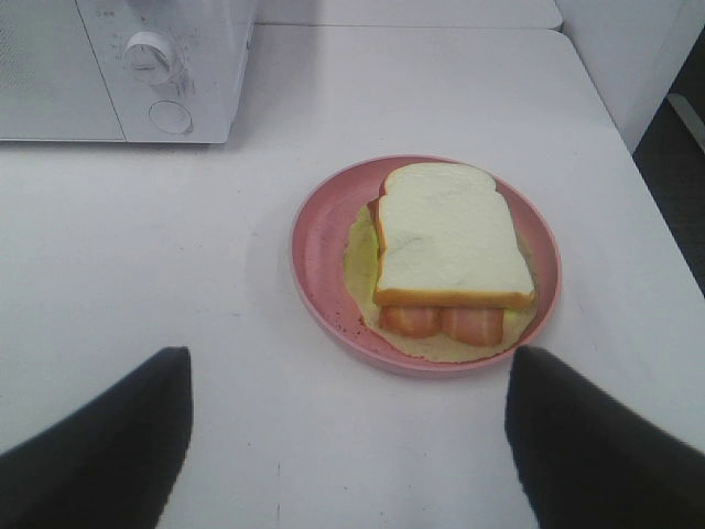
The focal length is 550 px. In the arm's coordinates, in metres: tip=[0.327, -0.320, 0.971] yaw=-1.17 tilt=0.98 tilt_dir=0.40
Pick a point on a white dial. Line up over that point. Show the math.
White dial: pixel (152, 60)
Spot straight below the gripper: below the image
Gap right in the image ≈ -0.147 m
Gap up in the image ≈ 0.317 m
Image right, in the arm's axes = (cos(yaw), sin(yaw)) = (cos(-1.17), sin(-1.17)) = (0.390, -0.921)
Image up, in the arm's axes = (-sin(yaw), cos(yaw)) = (0.921, 0.390)
Move = gap right × image right + gap up × image up = -0.147 × (0.390, -0.921) + 0.317 × (0.921, 0.390) = (0.235, 0.259) m
Target = tip + move = (0.327, -0.320) + (0.235, 0.259) = (0.562, -0.061) m
Distance to move = √(0.235² + 0.259²) = 0.350 m
Lined up already (within 0.02 m)? 0.350 ≥ 0.02, so no
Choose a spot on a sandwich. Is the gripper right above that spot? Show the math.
Sandwich: pixel (438, 280)
Spot straight below the gripper: below the image
Gap right in the image ≈ 0.067 m
Gap up in the image ≈ 0.152 m
Image right, in the arm's axes = (cos(yaw), sin(yaw)) = (cos(-1.17), sin(-1.17)) = (0.390, -0.921)
Image up, in the arm's axes = (-sin(yaw), cos(yaw)) = (0.921, 0.390)
Move = gap right × image right + gap up × image up = 0.067 × (0.390, -0.921) + 0.152 × (0.921, 0.390) = (0.166, -0.002) m
Target = tip + move = (0.327, -0.320) + (0.166, -0.002) = (0.493, -0.322) m
Distance to move = √(0.166² + (-0.002)²) = 0.166 m
Lined up (within 0.02 m)? 0.166 ≥ 0.02, so no
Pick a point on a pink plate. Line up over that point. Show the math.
Pink plate: pixel (326, 215)
Spot straight below the gripper: below the image
Gap right in the image ≈ -0.012 m
Gap up in the image ≈ 0.245 m
Image right, in the arm's axes = (cos(yaw), sin(yaw)) = (cos(-1.17), sin(-1.17)) = (0.390, -0.921)
Image up, in the arm's axes = (-sin(yaw), cos(yaw)) = (0.921, 0.390)
Move = gap right × image right + gap up × image up = -0.012 × (0.390, -0.921) + 0.245 × (0.921, 0.390) = (0.221, 0.107) m
Target = tip + move = (0.327, -0.320) + (0.221, 0.107) = (0.548, -0.213) m
Distance to move = √(0.221² + 0.107²) = 0.246 m
Lined up already (within 0.02 m)? 0.246 ≥ 0.02, so no
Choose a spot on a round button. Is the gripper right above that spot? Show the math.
Round button: pixel (170, 116)
Spot straight below the gripper: below the image
Gap right in the image ≈ -0.152 m
Gap up in the image ≈ 0.330 m
Image right, in the arm's axes = (cos(yaw), sin(yaw)) = (cos(-1.17), sin(-1.17)) = (0.390, -0.921)
Image up, in the arm's axes = (-sin(yaw), cos(yaw)) = (0.921, 0.390)
Move = gap right × image right + gap up × image up = -0.152 × (0.390, -0.921) + 0.330 × (0.921, 0.390) = (0.245, 0.269) m
Target = tip + move = (0.327, -0.320) + (0.245, 0.269) = (0.572, -0.051) m
Distance to move = √(0.245² + 0.269²) = 0.364 m
Lined up (within 0.02 m)? 0.364 ≥ 0.02, so no
